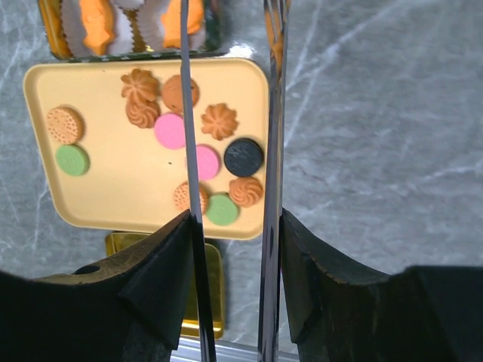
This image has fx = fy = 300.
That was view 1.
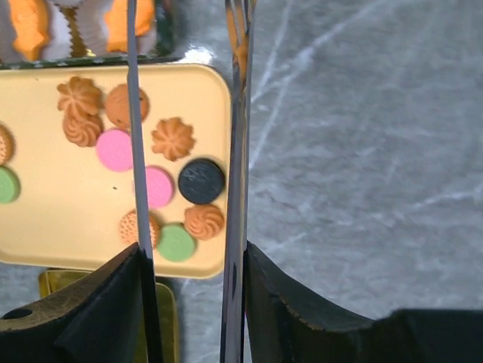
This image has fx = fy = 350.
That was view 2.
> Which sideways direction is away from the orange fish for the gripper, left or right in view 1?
right
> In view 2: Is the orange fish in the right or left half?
left
